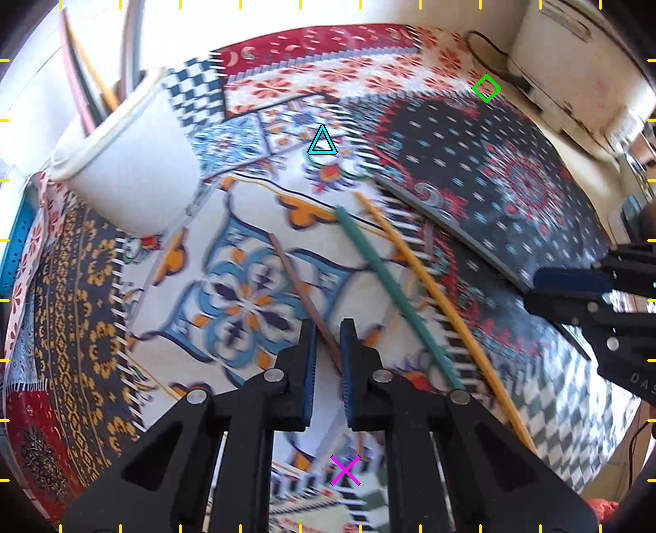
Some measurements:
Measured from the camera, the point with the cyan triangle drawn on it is 17.6 centimeters away.
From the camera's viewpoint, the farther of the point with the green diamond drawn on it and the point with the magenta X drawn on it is the point with the green diamond drawn on it.
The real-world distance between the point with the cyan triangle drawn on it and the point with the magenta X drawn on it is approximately 21.8 centimeters.
